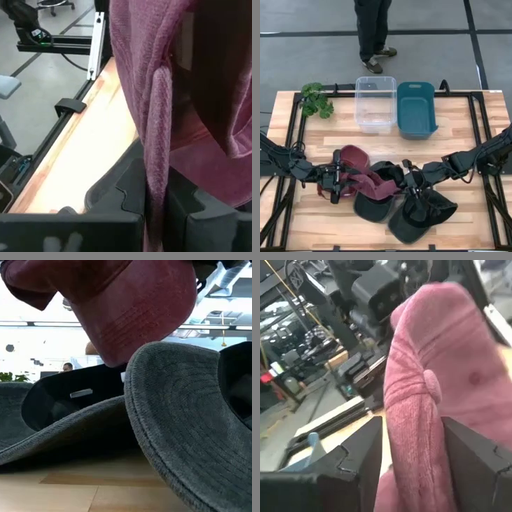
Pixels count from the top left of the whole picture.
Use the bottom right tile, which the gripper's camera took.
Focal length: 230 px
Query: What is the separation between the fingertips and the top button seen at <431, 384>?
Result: 2.5 cm
